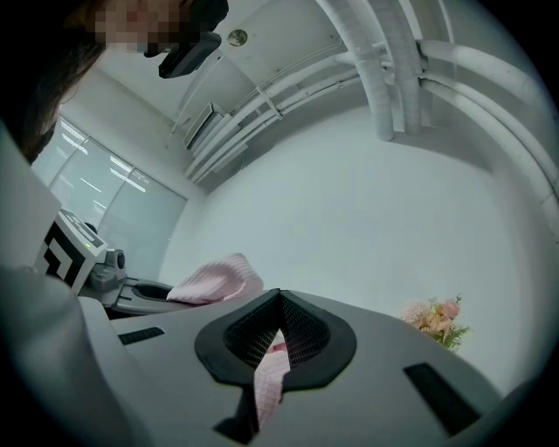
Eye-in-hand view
[INFO] camera-nearest of the spot at pixel x=229, y=171 and the spot at pixel x=387, y=308: the spot at pixel x=387, y=308
[INFO] camera-nearest of the spot at pixel x=202, y=280 and the spot at pixel x=223, y=233: the spot at pixel x=202, y=280
[INFO] camera-nearest of the spot at pixel x=355, y=213 and the spot at pixel x=197, y=206: the spot at pixel x=355, y=213
[INFO] measured distance the spot at pixel x=396, y=248 to the spot at pixel x=197, y=206: 2594 millimetres
[INFO] measured distance the spot at pixel x=229, y=171 to the spot at pixel x=202, y=280: 2297 millimetres
[INFO] Euclidean distance the spot at pixel x=355, y=213 to the spot at pixel x=387, y=308: 433 millimetres
